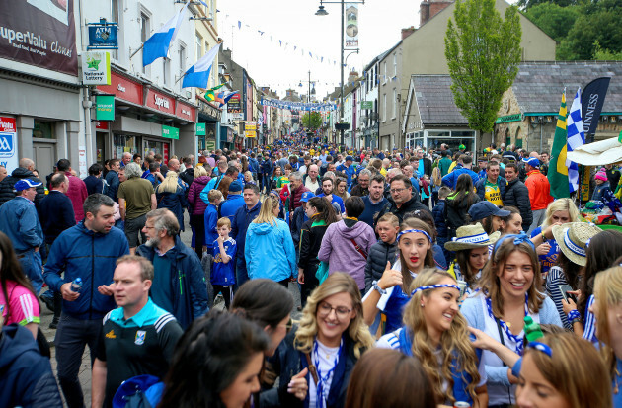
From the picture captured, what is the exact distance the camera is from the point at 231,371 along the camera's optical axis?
1.92 m

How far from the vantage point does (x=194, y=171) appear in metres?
11.2

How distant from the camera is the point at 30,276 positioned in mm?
6395

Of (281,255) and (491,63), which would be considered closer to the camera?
(281,255)

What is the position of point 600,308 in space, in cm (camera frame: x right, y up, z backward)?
(143, -52, -247)

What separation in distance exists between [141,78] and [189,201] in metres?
7.77

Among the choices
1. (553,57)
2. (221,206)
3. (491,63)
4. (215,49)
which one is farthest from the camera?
(553,57)

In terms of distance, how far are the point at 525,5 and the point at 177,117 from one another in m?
51.9

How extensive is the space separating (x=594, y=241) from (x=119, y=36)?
14572mm

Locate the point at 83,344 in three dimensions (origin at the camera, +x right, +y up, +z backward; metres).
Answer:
(-1.93, -1.19, -4.26)

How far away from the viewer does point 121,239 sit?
4551mm

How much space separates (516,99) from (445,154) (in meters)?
10.1

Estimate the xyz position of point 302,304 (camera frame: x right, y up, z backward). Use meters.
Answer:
(-0.12, -1.39, -6.91)

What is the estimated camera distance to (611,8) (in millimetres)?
45562

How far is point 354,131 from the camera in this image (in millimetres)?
63156

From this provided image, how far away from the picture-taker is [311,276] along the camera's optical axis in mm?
6418

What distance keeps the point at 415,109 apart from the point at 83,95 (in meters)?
23.7

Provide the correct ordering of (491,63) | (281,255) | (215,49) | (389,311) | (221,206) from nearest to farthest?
1. (389,311)
2. (281,255)
3. (221,206)
4. (215,49)
5. (491,63)

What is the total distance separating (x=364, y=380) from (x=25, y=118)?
33.8 feet

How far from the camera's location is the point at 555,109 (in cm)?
2311

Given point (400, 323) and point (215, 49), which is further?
point (215, 49)

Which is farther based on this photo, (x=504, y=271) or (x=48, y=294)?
(x=48, y=294)

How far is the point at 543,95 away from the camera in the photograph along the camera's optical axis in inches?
954
